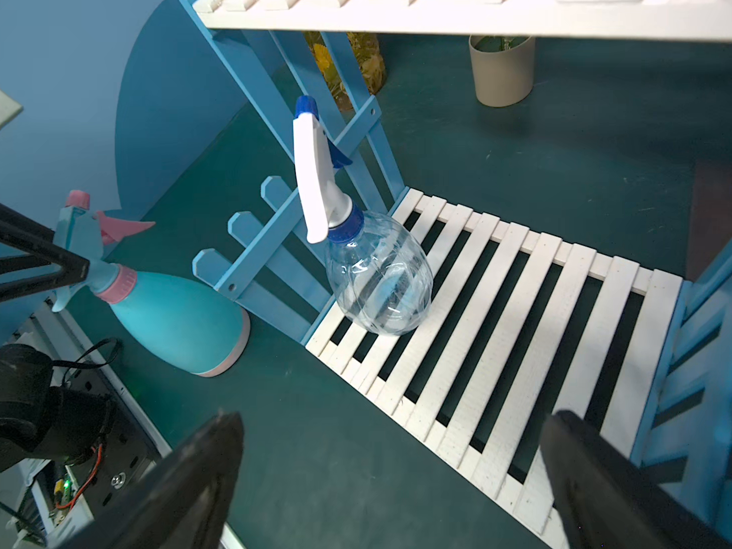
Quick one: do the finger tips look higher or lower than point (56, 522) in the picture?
higher

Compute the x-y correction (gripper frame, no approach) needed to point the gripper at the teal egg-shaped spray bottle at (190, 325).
left 20.1 centimetres, then down 12.9 centimetres

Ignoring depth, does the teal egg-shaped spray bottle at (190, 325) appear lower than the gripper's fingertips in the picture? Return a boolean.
false

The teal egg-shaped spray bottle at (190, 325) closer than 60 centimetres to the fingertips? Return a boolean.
true

